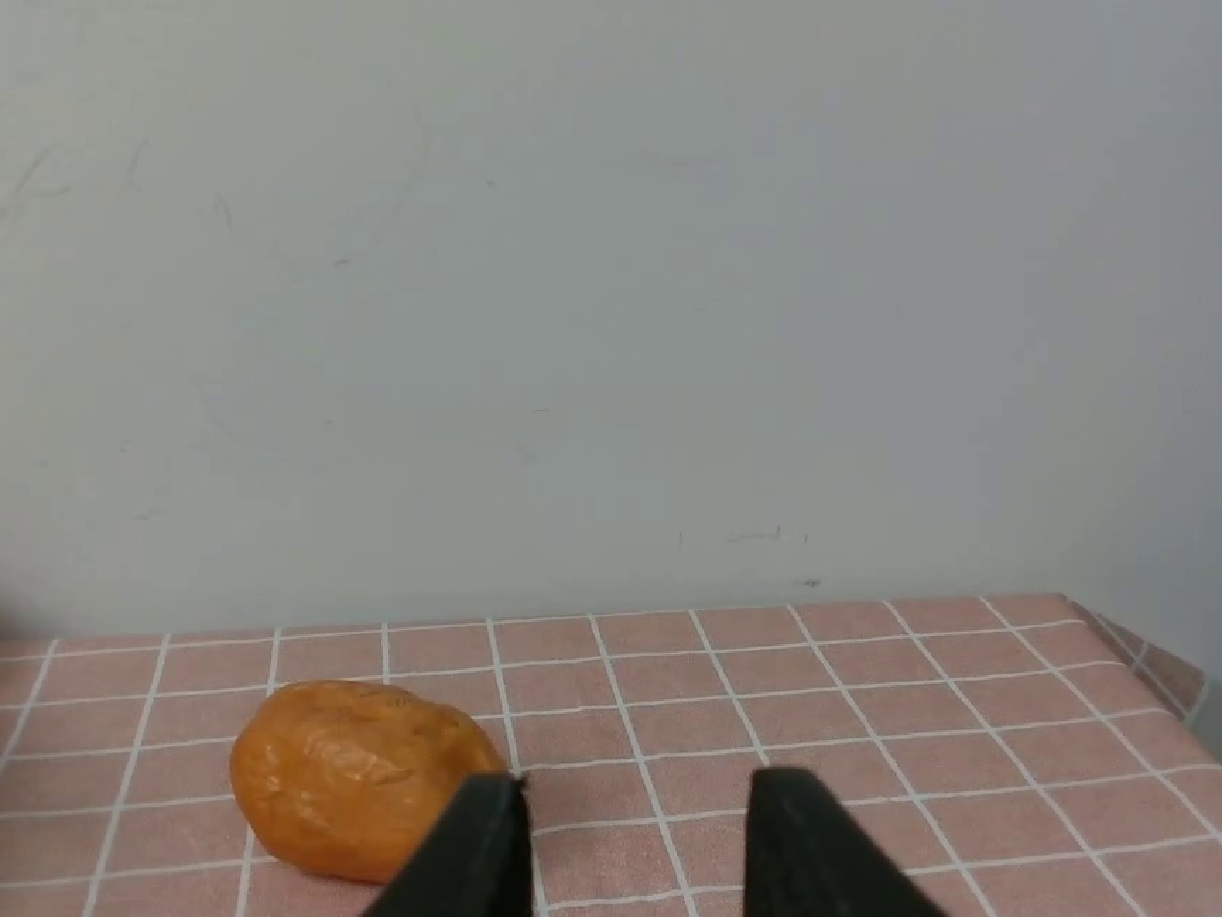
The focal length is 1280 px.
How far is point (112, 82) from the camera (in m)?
0.501
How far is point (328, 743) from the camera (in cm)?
41.6
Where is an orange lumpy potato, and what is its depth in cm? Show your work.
Pixel: (355, 753)
Endpoints: (267, 849), (422, 699)
Apparent size = √((422 − 267)² + (849 − 699)²) = 216 px
Actual size ≈ 6.9 cm
Distance from the camera = focal length × actual size / apparent size = 1280 × 6.9 / 216 = 40.9 cm
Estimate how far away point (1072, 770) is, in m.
0.501
